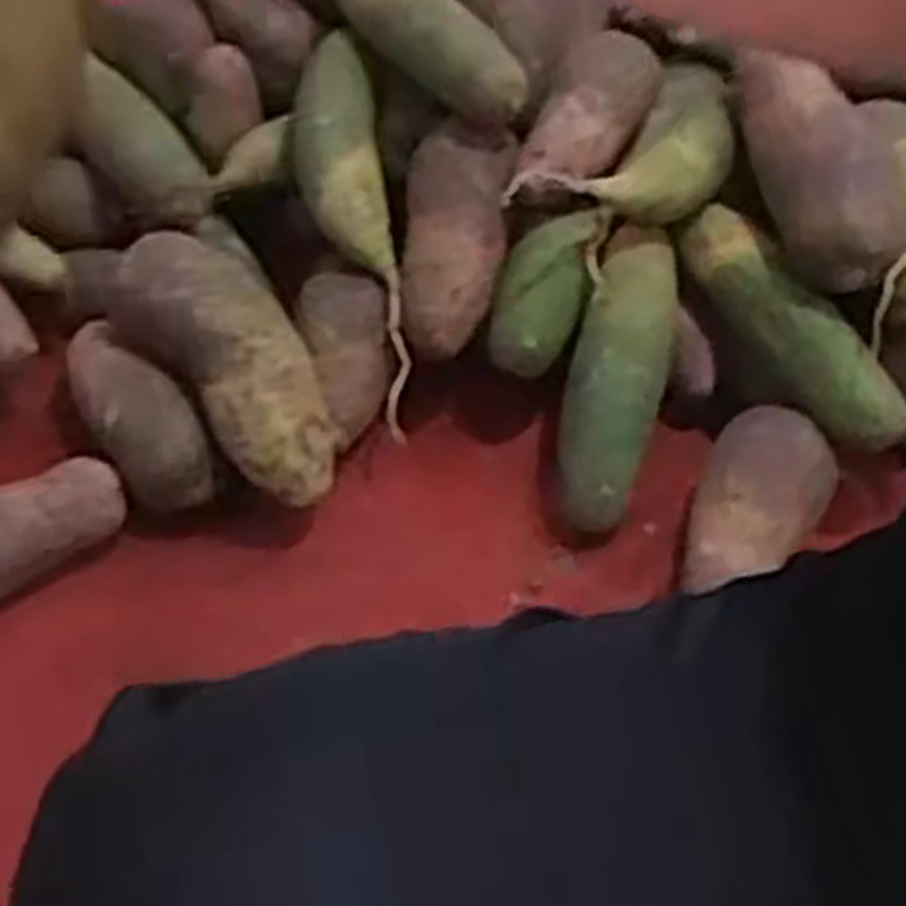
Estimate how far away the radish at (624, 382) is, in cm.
88.2
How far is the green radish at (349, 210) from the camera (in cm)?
91.3
